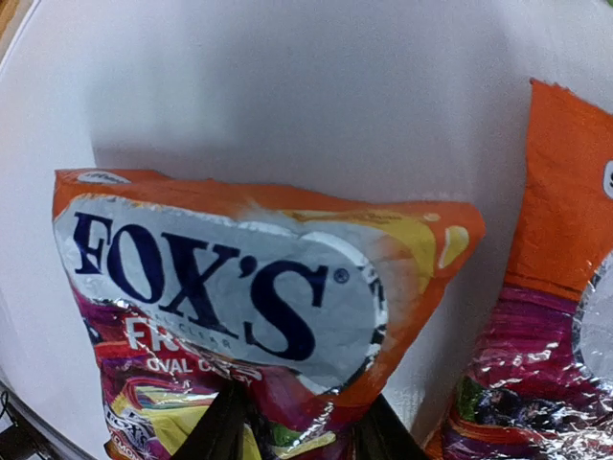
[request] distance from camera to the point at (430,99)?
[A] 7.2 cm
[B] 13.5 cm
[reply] A
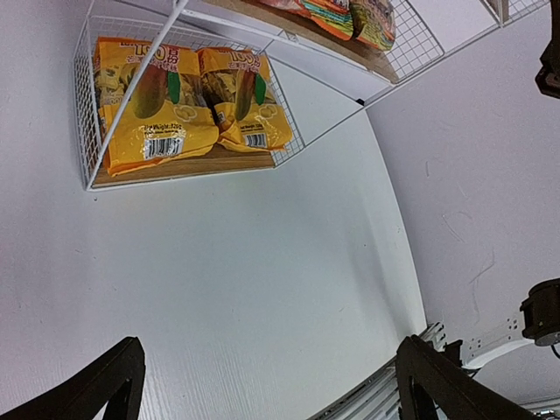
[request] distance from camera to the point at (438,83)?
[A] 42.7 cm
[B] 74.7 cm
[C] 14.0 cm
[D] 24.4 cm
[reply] B
